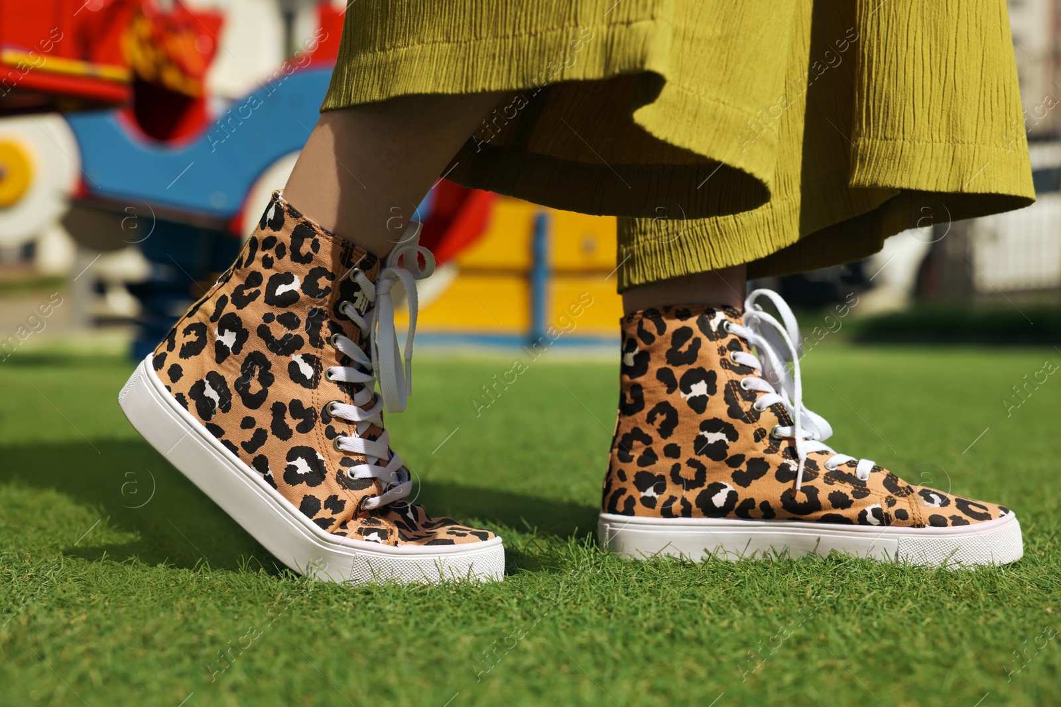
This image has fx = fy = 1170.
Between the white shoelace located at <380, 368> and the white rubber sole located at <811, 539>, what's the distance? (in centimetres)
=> 29.8cm
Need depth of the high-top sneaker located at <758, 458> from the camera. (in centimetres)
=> 77.4cm
